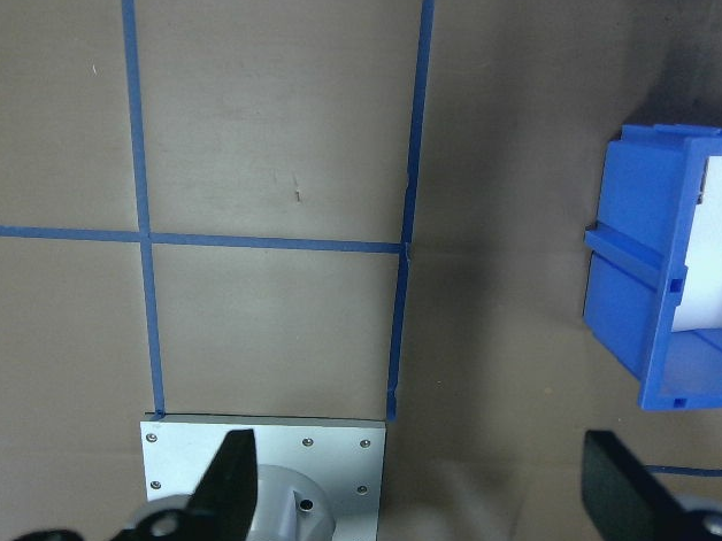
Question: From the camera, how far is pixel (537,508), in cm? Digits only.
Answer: 59.9

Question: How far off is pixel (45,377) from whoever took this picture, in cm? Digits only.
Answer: 53.2

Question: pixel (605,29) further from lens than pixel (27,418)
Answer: No.

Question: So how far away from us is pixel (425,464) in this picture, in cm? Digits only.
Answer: 57.7

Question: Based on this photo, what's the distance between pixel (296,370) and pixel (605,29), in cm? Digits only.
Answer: 41.5

